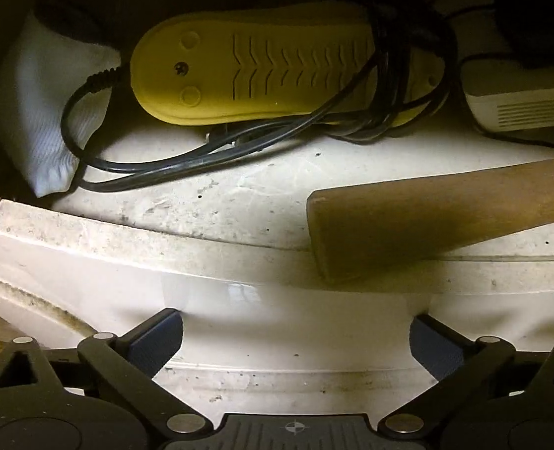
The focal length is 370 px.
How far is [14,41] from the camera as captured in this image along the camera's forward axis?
116 millimetres

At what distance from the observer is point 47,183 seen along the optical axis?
5.74 inches

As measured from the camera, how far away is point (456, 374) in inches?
2.92

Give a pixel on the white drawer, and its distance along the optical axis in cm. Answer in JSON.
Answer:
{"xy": [297, 316], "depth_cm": 14.0}

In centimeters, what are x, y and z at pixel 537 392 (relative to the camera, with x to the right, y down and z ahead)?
(5.5, 3.6, 5.8)

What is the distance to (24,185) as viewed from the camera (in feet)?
0.464

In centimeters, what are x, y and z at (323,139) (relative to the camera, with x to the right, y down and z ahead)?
(2.2, -4.0, 17.2)

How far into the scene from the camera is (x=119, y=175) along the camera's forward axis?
6.47 inches

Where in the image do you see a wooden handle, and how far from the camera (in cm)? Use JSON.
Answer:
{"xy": [446, 217], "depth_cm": 12.1}

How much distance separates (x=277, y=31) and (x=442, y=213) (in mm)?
92

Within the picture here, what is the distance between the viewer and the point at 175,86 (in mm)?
130

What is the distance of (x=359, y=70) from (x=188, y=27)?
0.229ft

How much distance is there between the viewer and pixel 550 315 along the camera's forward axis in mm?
137

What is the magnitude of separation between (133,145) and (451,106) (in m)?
0.161

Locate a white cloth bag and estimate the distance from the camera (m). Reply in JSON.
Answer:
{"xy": [43, 112], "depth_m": 0.133}

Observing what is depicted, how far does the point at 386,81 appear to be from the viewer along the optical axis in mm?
139

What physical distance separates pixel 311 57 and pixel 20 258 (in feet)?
0.473

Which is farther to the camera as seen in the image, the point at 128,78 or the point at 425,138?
the point at 425,138

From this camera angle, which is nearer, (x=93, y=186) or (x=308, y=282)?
(x=308, y=282)
